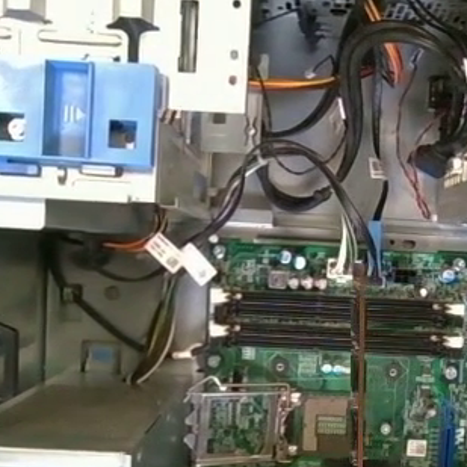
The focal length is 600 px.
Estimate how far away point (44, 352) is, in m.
0.393
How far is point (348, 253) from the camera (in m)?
0.351
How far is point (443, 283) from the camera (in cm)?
39.0
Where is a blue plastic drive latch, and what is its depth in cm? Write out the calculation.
Location: (20, 112)
Endpoints: (46, 164), (51, 61)
Span in pixels = √((51 − 46)² + (164 − 61)²) = 103 px
Real span ≈ 3.9 cm
Depth = focal length × real span ÷ span in pixels = 600 × 3.9 ÷ 103 = 22.7 cm
